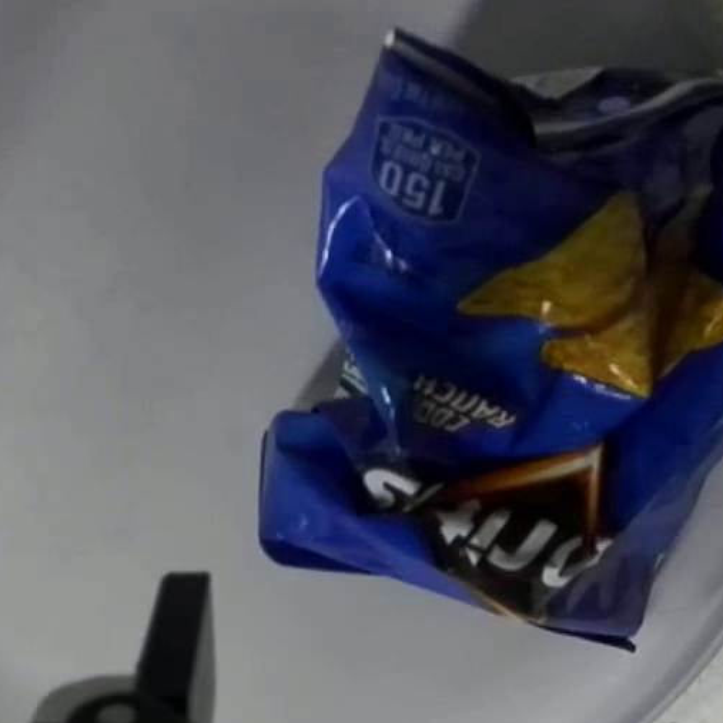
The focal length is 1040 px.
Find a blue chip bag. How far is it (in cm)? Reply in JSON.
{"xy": [608, 228], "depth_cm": 17.4}
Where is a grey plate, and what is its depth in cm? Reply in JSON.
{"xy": [6, 332], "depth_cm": 25.0}
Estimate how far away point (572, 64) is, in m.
0.221
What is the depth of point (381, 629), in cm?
28.6
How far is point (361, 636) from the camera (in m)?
0.287
